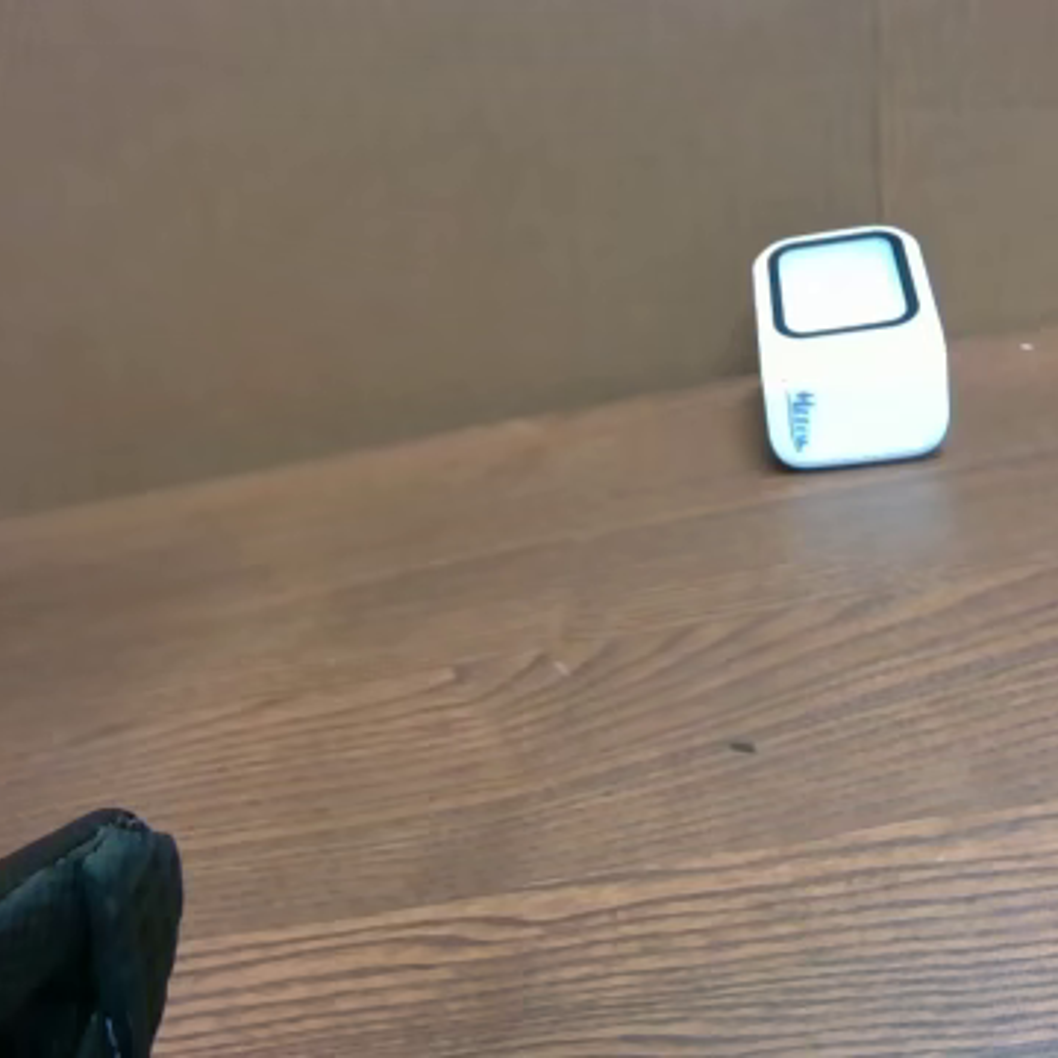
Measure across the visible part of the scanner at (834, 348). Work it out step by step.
Physical size ≈ 9.0 cm
Edge pixels: (760, 356), (944, 338)
Apparent size = √((944 − 760)² + (356 − 338)²) = 185 px
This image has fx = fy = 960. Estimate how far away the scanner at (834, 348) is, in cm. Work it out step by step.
Distance from the camera = focal length × physical size ÷ apparent size = 960 × 9.0 ÷ 185 = 46.7 cm
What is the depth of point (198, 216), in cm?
59.8
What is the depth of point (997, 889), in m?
0.28
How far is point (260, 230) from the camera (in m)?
0.60
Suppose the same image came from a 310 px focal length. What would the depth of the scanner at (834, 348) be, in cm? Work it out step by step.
Distance from the camera = focal length × physical size ÷ apparent size = 310 × 9.0 ÷ 185 = 15.1 cm
